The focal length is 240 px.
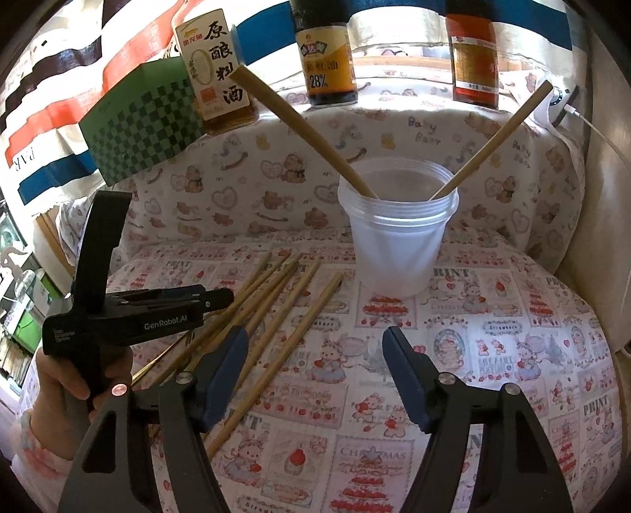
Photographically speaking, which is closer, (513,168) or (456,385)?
(456,385)

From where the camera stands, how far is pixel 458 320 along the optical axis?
7.27 inches

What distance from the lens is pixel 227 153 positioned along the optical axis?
0.247 metres

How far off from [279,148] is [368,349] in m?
0.218

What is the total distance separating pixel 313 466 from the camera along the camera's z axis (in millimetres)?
123

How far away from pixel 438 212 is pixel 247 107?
236 mm

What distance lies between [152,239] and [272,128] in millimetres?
304

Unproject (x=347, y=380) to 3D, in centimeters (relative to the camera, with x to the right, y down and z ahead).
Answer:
(2.4, 8.7, 16.9)

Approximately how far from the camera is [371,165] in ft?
0.669

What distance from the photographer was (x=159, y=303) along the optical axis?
0.139 metres

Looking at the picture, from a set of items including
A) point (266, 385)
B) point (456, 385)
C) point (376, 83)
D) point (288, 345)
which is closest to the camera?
point (456, 385)

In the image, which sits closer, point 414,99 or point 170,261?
point 414,99

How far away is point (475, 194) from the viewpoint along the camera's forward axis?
236 mm

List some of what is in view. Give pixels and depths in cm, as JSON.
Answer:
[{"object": "yellow bottle", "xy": [215, 75], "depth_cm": 19.1}, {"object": "dark bottle", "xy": [327, 59], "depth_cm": 18.7}, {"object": "tablecloth", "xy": [513, 336], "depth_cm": 15.7}, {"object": "back cloth", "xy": [426, 130], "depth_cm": 19.8}]

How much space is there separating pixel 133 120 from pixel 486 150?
1.167ft

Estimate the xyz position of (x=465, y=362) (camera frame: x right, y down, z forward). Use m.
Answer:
(0.120, 0.077, 0.156)

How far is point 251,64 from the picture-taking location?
22.1 centimetres

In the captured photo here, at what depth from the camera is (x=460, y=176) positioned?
0.455 ft
